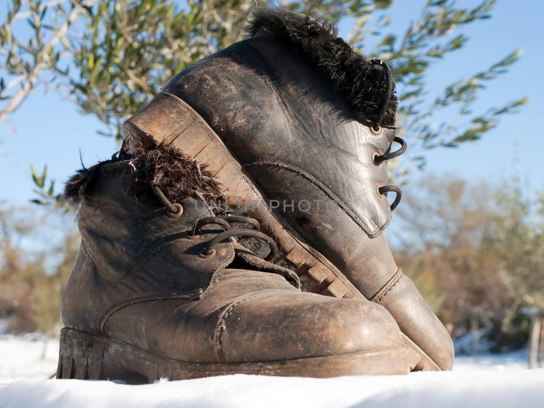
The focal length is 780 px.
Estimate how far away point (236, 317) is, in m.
0.542
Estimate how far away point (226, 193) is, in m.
0.693
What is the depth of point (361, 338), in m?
0.517
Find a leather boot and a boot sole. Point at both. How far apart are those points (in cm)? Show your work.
Leather boot: at (302, 158), depth ≈ 70.9 cm
Boot sole: at (157, 368), depth ≈ 57.2 cm
Offset in the image plane ≈ 19.8 cm
Depth offset = 70.9 − 57.2 = 13.7 cm
Distance = √(offset in the image plane² + depth offset²) = √(19.8² + 13.7²) = 24.1 cm
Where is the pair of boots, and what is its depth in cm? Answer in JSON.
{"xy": [247, 245], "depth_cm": 68.8}
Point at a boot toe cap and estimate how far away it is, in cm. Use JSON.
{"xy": [305, 327], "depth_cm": 52.0}
